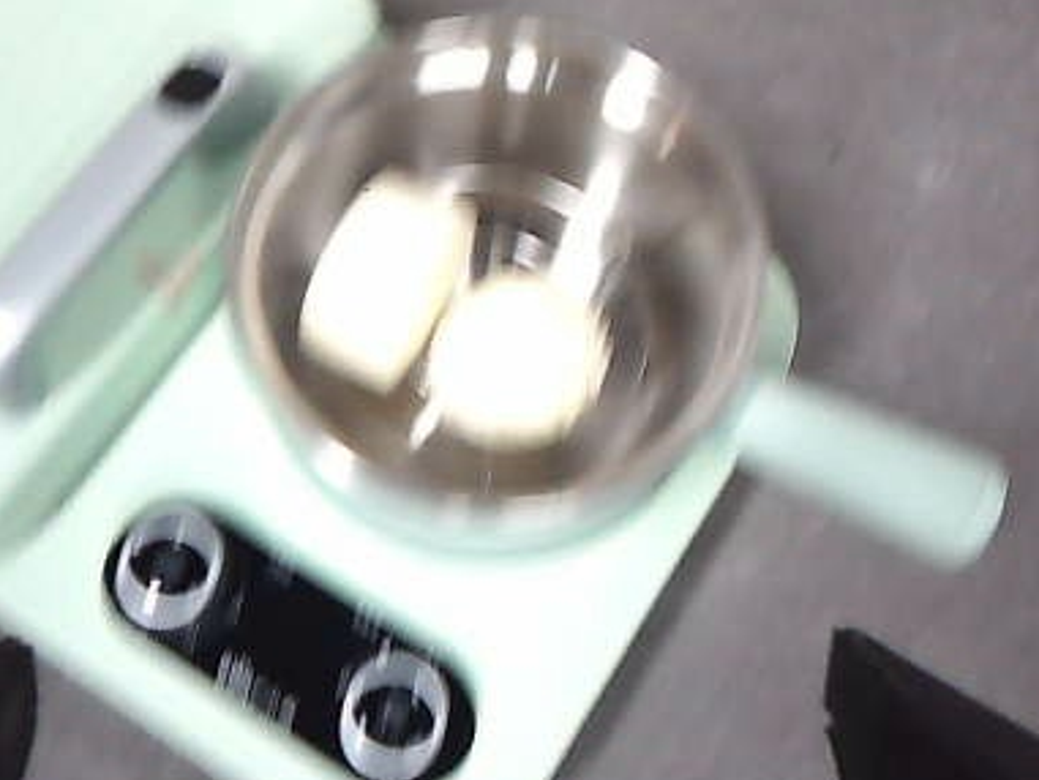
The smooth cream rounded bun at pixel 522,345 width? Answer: 5.1 cm
